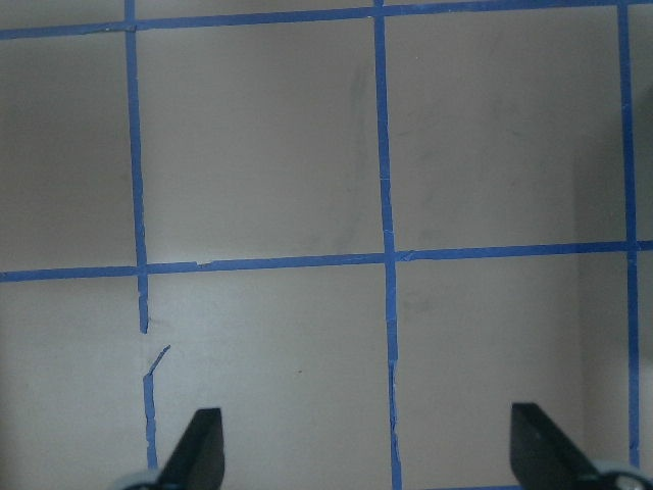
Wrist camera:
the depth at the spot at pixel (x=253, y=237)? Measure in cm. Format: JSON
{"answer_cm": 47.0}
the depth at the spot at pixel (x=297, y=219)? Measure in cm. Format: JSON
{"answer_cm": 46.9}
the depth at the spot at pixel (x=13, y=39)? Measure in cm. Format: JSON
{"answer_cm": 46.3}
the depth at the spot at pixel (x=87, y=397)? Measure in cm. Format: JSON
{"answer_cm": 47.7}
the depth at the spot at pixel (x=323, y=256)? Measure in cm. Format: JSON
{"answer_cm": 47.1}
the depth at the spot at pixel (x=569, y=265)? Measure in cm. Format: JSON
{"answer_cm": 46.9}
